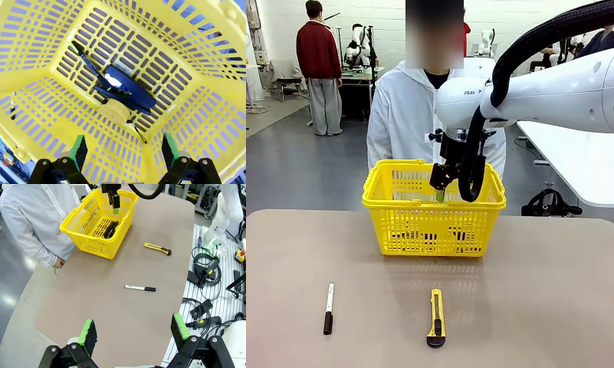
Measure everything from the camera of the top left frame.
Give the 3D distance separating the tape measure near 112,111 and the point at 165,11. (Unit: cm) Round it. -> 20
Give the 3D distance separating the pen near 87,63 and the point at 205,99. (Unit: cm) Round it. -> 23
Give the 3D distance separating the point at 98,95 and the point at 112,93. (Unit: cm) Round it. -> 4
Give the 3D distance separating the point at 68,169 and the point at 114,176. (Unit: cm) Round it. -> 13
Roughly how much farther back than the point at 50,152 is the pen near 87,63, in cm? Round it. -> 10
